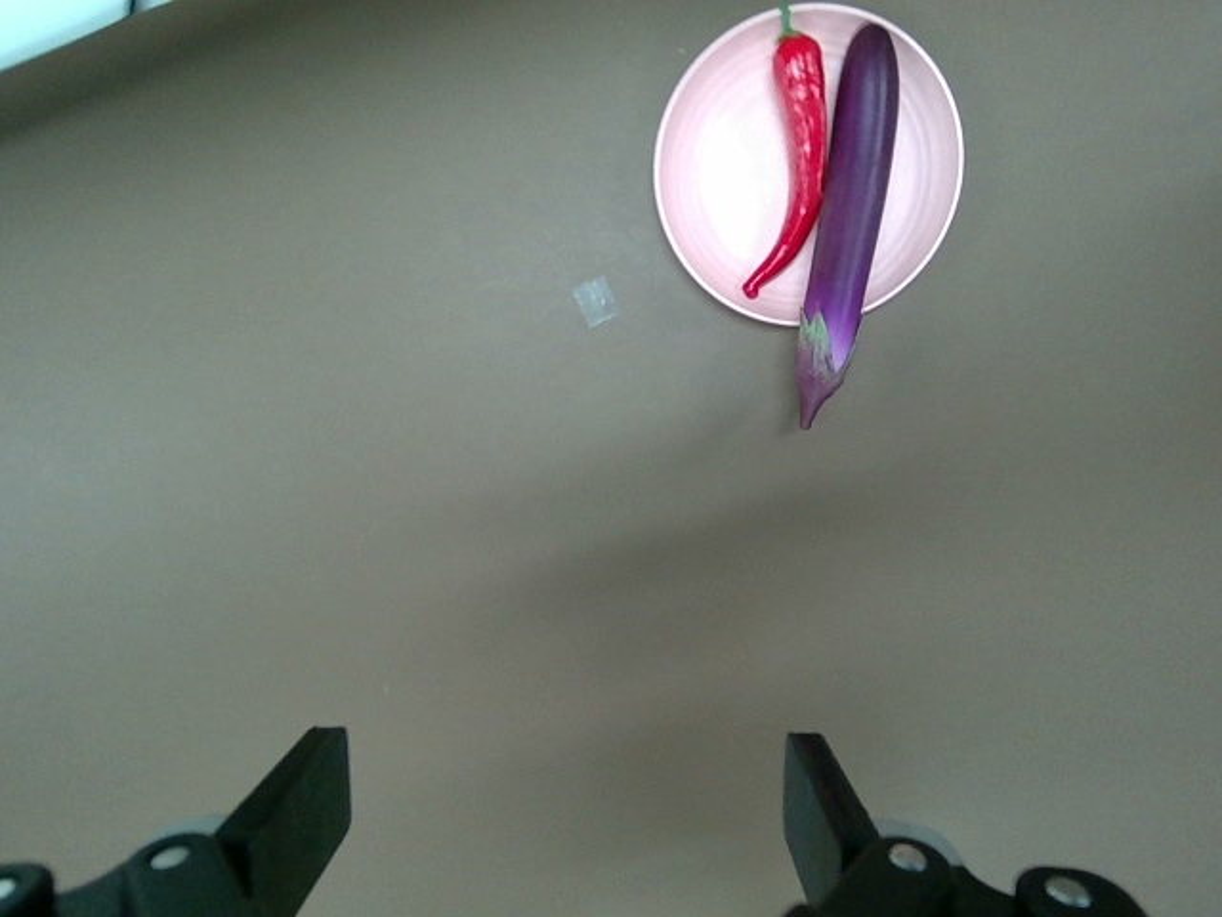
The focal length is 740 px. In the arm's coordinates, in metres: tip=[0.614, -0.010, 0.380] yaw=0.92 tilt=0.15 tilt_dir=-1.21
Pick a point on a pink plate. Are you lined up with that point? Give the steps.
Pink plate: at (718, 157)
Where the gripper would land: (645, 437)
Error right in the image ≈ 0.051 m
Error up in the image ≈ 0.191 m
Image right, in the arm's axes = (cos(yaw), sin(yaw)) = (cos(0.92), sin(0.92)) = (0.606, 0.796)
Image up, in the arm's axes = (-sin(yaw), cos(yaw)) = (-0.796, 0.606)
Move = error right * image right + error up * image up = 0.051 * (0.606, 0.796) + 0.191 * (-0.796, 0.606) = (-0.121, 0.156) m
Target = tip + move = (0.614, -0.010) + (-0.121, 0.156) = (0.493, 0.146) m
Distance to move = sqrt((-0.121)^2 + 0.156^2) = 0.197 m
Lined up (within 0.02 m)? 0.197 >= 0.02, so no
